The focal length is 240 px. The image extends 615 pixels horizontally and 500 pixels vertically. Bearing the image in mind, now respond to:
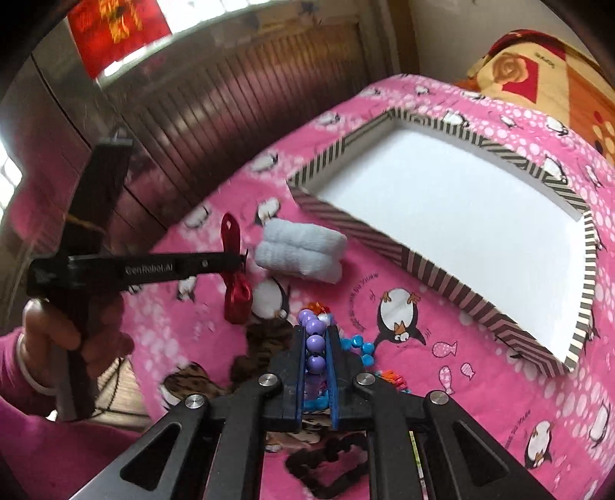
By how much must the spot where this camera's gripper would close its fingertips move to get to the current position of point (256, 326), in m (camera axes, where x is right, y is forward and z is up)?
(-0.046, 0.066, -0.009)

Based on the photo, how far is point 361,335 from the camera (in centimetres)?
18.3

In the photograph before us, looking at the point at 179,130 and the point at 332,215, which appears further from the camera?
the point at 179,130

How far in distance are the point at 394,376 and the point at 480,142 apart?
30.6 cm

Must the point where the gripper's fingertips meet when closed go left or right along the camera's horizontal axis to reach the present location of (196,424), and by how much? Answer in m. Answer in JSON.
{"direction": "left", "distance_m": 0.035}

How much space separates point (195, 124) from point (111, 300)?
386 millimetres

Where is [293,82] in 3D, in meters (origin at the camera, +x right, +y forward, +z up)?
(-0.037, 0.417, 0.442)

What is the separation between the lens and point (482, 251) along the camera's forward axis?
0.182 m

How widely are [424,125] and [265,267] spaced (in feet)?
0.993

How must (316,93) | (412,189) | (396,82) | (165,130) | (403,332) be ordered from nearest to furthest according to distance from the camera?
(403,332), (412,189), (165,130), (396,82), (316,93)

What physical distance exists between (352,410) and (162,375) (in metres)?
0.236

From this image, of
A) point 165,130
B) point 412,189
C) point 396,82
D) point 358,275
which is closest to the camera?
point 358,275

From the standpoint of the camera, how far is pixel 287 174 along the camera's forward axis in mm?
306

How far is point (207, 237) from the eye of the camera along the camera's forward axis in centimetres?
28.9

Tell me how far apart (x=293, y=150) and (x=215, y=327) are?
277 millimetres

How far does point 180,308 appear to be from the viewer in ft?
0.807

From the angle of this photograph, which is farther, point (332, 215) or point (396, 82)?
point (396, 82)

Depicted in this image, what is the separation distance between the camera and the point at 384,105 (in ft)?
1.103

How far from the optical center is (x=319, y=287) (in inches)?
8.41

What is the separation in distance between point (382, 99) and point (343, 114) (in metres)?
0.092

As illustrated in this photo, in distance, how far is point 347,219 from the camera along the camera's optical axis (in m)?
0.204

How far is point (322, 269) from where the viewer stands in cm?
18.9

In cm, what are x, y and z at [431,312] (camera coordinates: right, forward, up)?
(10.0, 17.4, -3.2)

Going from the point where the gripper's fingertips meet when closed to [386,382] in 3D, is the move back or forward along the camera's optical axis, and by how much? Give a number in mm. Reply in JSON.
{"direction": "back", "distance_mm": 54}

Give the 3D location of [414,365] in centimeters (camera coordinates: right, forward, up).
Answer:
(8.0, 15.8, -7.1)

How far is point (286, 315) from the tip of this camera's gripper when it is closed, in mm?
83

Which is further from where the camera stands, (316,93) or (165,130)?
(316,93)
